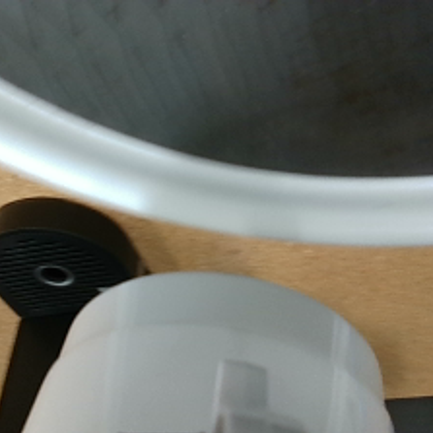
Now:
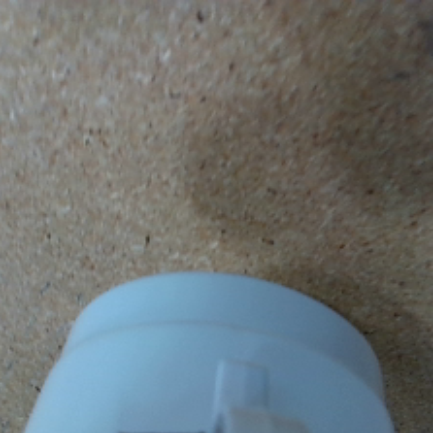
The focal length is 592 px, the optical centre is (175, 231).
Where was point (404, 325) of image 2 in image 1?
[147, 225]
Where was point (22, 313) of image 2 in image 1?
out of view
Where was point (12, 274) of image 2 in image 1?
out of view
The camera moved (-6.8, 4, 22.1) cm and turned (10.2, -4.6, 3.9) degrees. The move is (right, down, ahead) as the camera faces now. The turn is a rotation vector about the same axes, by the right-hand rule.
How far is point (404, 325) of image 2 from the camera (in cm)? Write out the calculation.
In image 1: (147, 225)
Lens distortion: small
With the camera's turn undone = (147, 225) rotated by (-10.2, 4.6, -3.9) degrees = (198, 332)
Disparity in x = 198 - 404 = -206 px
Pixels from centre = 198 - 175 = 23 px
Depth = (focal length * move right - pixels from centre * move ahead) / disparity = (592 * (-6.8) - 23 * 22.1) / (-206) = (-4025.6 - 508.3) / (-206) = -4533.9 / (-206) = 22.0 cm
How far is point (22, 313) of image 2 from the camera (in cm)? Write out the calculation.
In image 1: out of view, so can't triangulate
Estimated depth ≈ 23.6 cm
